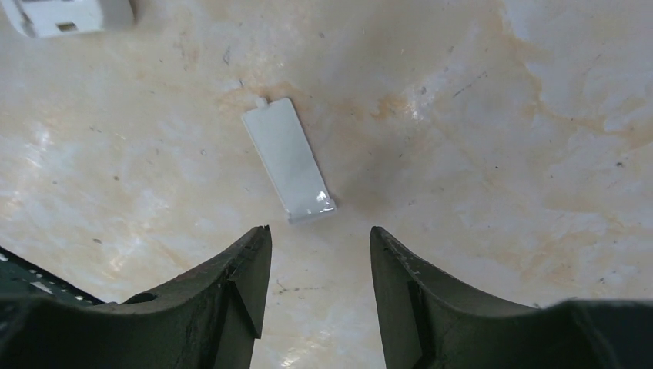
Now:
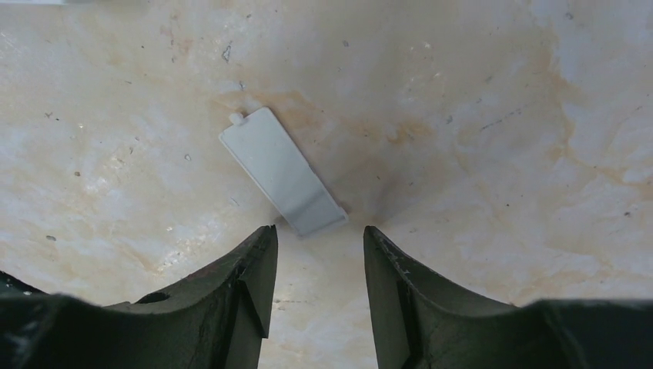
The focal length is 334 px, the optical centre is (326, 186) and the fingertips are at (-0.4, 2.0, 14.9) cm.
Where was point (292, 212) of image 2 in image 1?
[294, 197]
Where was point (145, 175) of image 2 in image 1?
[169, 173]
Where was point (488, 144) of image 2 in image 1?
[464, 109]
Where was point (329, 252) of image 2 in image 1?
[337, 234]
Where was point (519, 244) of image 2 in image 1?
[518, 207]
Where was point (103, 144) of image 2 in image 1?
[135, 148]
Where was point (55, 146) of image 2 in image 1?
[98, 155]
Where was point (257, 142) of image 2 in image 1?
[271, 125]
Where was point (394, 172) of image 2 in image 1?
[383, 146]
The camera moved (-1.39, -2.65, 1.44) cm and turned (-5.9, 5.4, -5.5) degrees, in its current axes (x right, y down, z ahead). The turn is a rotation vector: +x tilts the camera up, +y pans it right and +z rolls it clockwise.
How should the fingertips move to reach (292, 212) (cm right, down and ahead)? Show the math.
Match in image 1: (294, 197)
Lens distortion: small
Without the rotation = (294, 197) rotated by (5.9, -5.4, 5.5) degrees = (262, 158)
Disparity in y = 158 - 212 = -54 px
Pixels from centre = 158 - 186 = -28 px
Depth = (focal length * move down - pixels from centre * move ahead) / disparity = (334 * (-2.65) - (-28) * 1.44) / (-54) = (-885.1 - (-40.32)) / (-54) = -844.78 / (-54) = 15.6 cm
Right of the camera = (x - centre x) * depth / focal length = (292 - 326) * 15.6 / 334 = -1.6 cm
Down from the camera = (y - centre y) * depth / focal length = (212 - 186) * 15.6 / 334 = 1.2 cm
Offset = (right, down, depth) - fingertips = (-1.6, 1.2, 15.6) - (-0.4, 2.0, 14.9) = (-1.2, -0.8, 0.7) cm
Would closing now pinch that exact spot? maybe
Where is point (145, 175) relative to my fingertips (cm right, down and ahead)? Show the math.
Match in image 1: (169, 173)
Lens distortion: small
Without the rotation = (169, 173) rotated by (5.9, -5.4, 5.5) degrees = (130, 119)
Disparity in y = 119 - 175 = -56 px
Pixels from centre = 119 - 186 = -67 px
Depth = (focal length * move down - pixels from centre * move ahead) / disparity = (334 * (-2.65) - (-67) * 1.44) / (-56) = (-885.1 - (-96.48)) / (-56) = -788.62 / (-56) = 14.1 cm
Right of the camera = (x - centre x) * depth / focal length = (145 - 326) * 14.1 / 334 = -7.6 cm
Down from the camera = (y - centre y) * depth / focal length = (175 - 186) * 14.1 / 334 = -0.5 cm
Offset = (right, down, depth) - fingertips = (-7.6, -0.5, 14.1) - (-0.4, 2.0, 14.9) = (-7.2, -2.5, -0.8) cm
Would closing now pinch that exact spot? no
